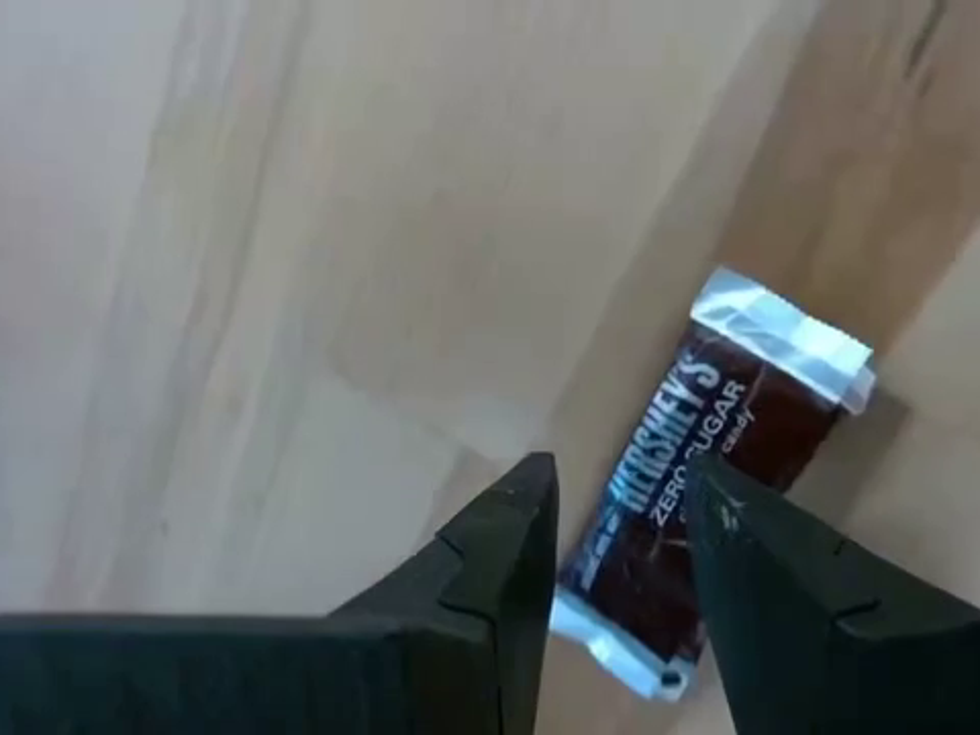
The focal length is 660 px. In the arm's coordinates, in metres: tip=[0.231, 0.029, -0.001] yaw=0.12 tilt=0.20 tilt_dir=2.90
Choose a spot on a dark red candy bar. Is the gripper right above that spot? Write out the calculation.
Dark red candy bar: at (770, 376)
Going straight down, the gripper lands at: (635, 465)
Gap right in the picture ≈ 0.021 m
Gap up in the picture ≈ 0.019 m
Picture right, in the arm's axes = (cos(yaw), sin(yaw)) = (cos(0.12), sin(0.12)) = (0.993, 0.120)
Picture up, in the arm's axes = (-sin(yaw), cos(yaw)) = (-0.120, 0.993)
Move = gap right × picture right + gap up × picture up = 0.021 × (0.993, 0.120) + 0.019 × (-0.120, 0.993) = (0.019, 0.021) m
Goal = tip + move = (0.231, 0.029) + (0.019, 0.021) = (0.250, 0.050) m
Distance to move = √(0.019² + 0.021²) = 0.028 m
Lined up (within 0.02 m)? 0.028 ≥ 0.02, so no
